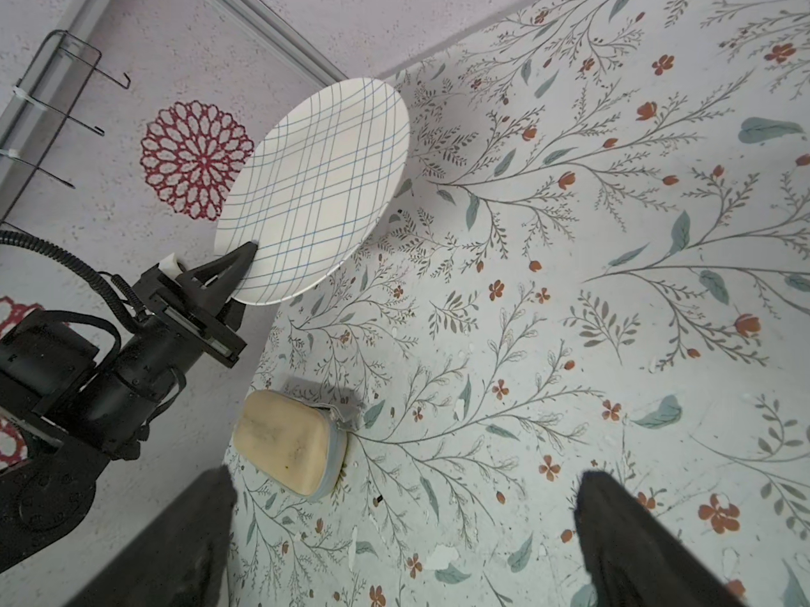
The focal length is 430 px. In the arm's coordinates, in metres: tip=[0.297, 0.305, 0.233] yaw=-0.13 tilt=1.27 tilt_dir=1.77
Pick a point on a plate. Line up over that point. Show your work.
Plate: pixel (315, 186)
Where the gripper would land: (713, 553)
Offset right in the image ≈ -0.204 m
Offset up in the image ≈ 0.298 m
Image right, in the arm's axes = (cos(yaw), sin(yaw)) = (cos(-0.13), sin(-0.13)) = (0.992, -0.130)
Image up, in the arm's axes = (-sin(yaw), cos(yaw)) = (0.130, 0.992)
Move = offset right × image right + offset up × image up = -0.204 × (0.992, -0.130) + 0.298 × (0.130, 0.992) = (-0.164, 0.322) m
Goal = tip + move = (0.297, 0.305) + (-0.164, 0.322) = (0.133, 0.627) m
Length of the move = √((-0.164)² + 0.322²) = 0.361 m
Lined up already (within 0.02 m)? 0.361 ≥ 0.02, so no
